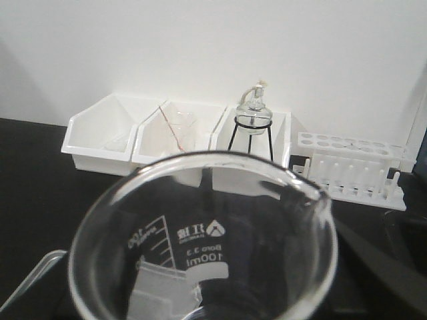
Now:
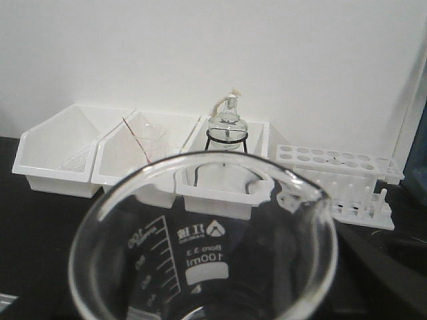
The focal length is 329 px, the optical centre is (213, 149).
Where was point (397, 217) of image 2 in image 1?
[408, 199]
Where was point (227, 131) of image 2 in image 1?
[252, 118]
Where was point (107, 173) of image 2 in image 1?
[145, 153]
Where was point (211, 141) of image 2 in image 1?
[239, 127]
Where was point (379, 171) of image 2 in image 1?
[394, 156]
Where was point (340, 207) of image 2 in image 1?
[356, 189]
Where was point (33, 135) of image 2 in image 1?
[79, 119]
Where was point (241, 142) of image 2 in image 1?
[266, 128]
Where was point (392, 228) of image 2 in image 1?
[404, 209]
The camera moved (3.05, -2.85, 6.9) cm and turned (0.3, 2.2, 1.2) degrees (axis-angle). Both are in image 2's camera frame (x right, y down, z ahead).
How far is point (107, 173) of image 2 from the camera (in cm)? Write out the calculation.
Same point in image 1: (145, 153)
Lens distortion: small
Corrected for the turn = (145, 153) rotated by (-0.3, -2.2, -1.2) degrees = (132, 156)
Parallax in x = 132 − 107 = 25 px
Pixels from centre = 132 − 213 = -81 px
Depth = (focal length × move right − pixels from centre × move ahead) ÷ parallax = (329 × 3.05 − (-81) × 6.9) ÷ 25 = (1003.45 − (-558.9)) ÷ 25 = 1562.35 ÷ 25 = 62.5 cm
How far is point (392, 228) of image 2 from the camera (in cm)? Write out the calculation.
Same point in image 1: (404, 209)
Lens distortion: small
Corrected for the turn = (404, 209) rotated by (-0.3, -2.2, -1.2) degrees = (389, 206)
Parallax in y = 206 − 228 = -22 px
Pixels from centre = 206 − 149 = 57 px
Depth = (focal length × move down − pixels from centre × move ahead) ÷ parallax = (329 × (-2.85) − 57 × 6.9) ÷ (-22) = (-937.65 − 393.3) ÷ (-22) = -1330.95 ÷ (-22) = 60.5 cm
